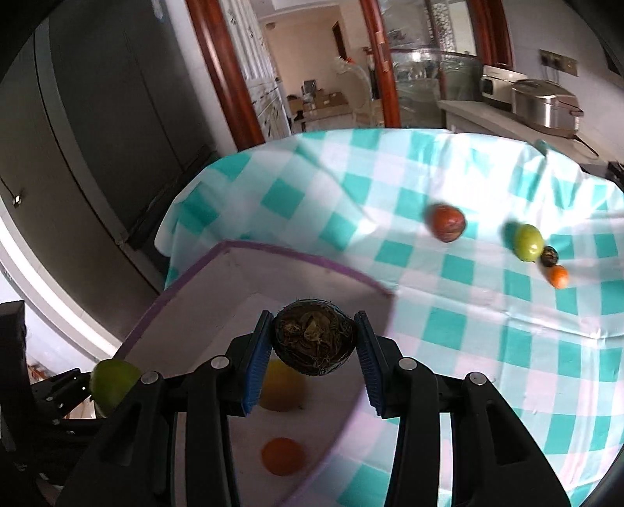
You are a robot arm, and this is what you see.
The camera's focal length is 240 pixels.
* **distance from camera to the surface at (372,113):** 183.7 centimetres
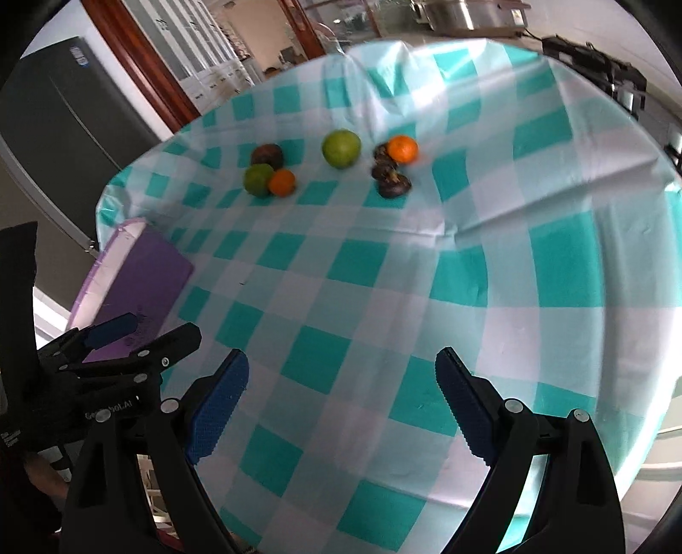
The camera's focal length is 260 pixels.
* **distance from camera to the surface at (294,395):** 22.8 centimetres
